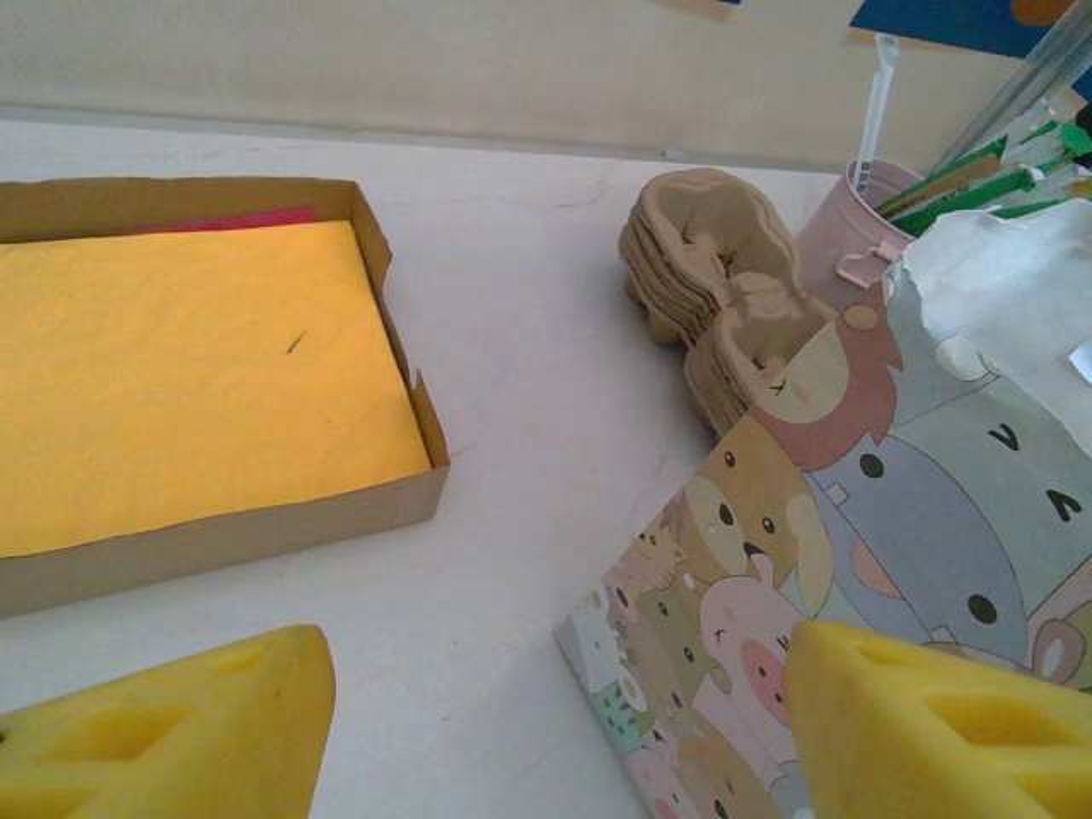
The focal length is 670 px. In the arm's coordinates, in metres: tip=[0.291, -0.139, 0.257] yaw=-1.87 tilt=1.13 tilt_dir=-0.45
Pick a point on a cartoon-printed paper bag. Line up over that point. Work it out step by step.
Cartoon-printed paper bag: at (896, 493)
Where the gripper would land: below the image
Offset right in the image ≈ 0.084 m
Offset up in the image ≈ 0.047 m
Image right, in the arm's axes = (cos(yaw), sin(yaw)) = (cos(-1.87), sin(-1.87)) = (-0.295, -0.956)
Image up, in the arm's axes = (-sin(yaw), cos(yaw)) = (0.956, -0.295)
Move = offset right · image right + offset up · image up = 0.084 · (-0.295, -0.956) + 0.047 · (0.956, -0.295) = (0.020, -0.094) m
Goal = tip + move = (0.291, -0.139) + (0.020, -0.094) = (0.311, -0.233) m
Distance to move = √(0.020² + (-0.094)²) = 0.096 m
Lined up already (within 0.02 m)? 0.096 ≥ 0.02, so no
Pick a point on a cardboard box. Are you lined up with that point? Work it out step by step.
Cardboard box: at (62, 209)
Where the gripper would land: below the image
Offset right in the image ≈ -0.213 m
Offset up in the image ≈ 0.269 m
Image right, in the arm's axes = (cos(yaw), sin(yaw)) = (cos(-1.87), sin(-1.87)) = (-0.295, -0.956)
Image up, in the arm's axes = (-sin(yaw), cos(yaw)) = (0.956, -0.295)
Move = offset right · image right + offset up · image up = -0.213 · (-0.295, -0.956) + 0.269 · (0.956, -0.295) = (0.320, 0.124) m
Goal = tip + move = (0.291, -0.139) + (0.320, 0.124) = (0.611, -0.015) m
Distance to move = √(0.320² + 0.124²) = 0.343 m
Lined up (within 0.02 m)? 0.343 ≥ 0.02, so no
